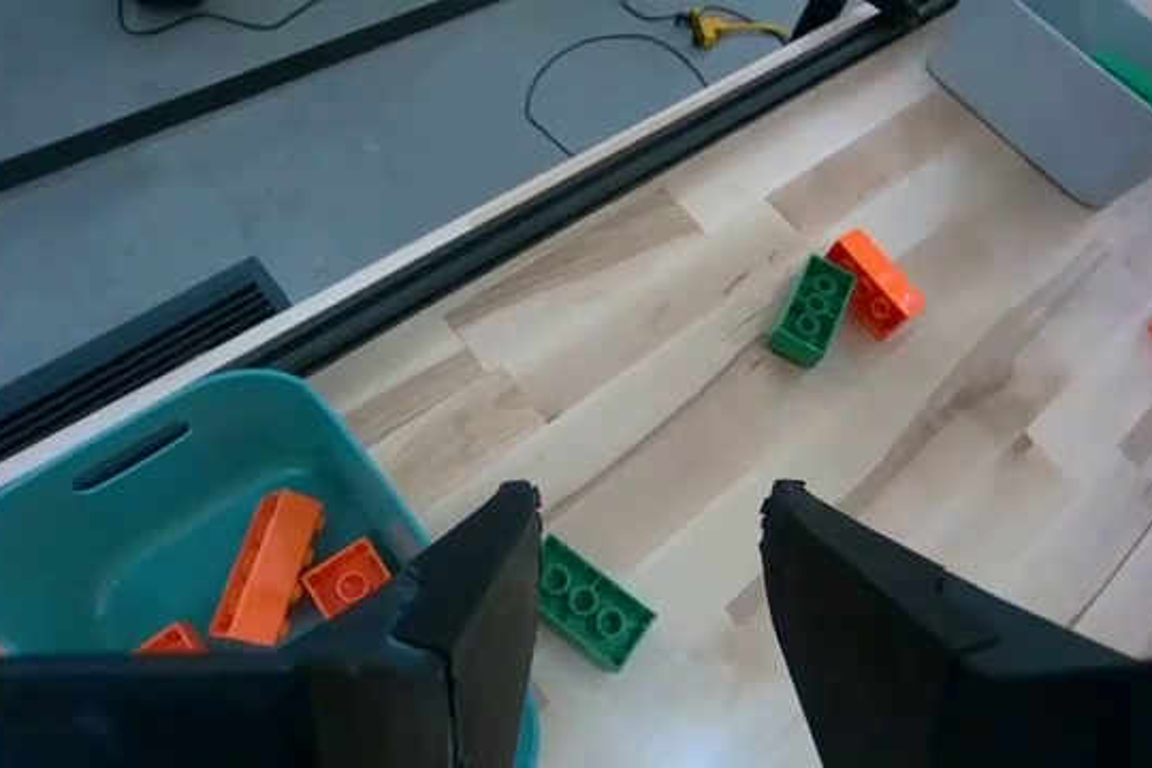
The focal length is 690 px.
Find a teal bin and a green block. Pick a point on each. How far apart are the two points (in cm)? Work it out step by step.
Teal bin: at (84, 562), depth ≈ 29.4 cm
Green block: at (592, 611), depth ≈ 31.8 cm
Offset in the image plane ≈ 22.0 cm
Depth offset = 31.8 − 29.4 = 2.4 cm
Distance = √(offset in the image plane² + depth offset²) = √(22.0² + 2.4²) = 22.1 cm
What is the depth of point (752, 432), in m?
0.394
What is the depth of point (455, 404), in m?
0.374
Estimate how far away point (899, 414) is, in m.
0.412
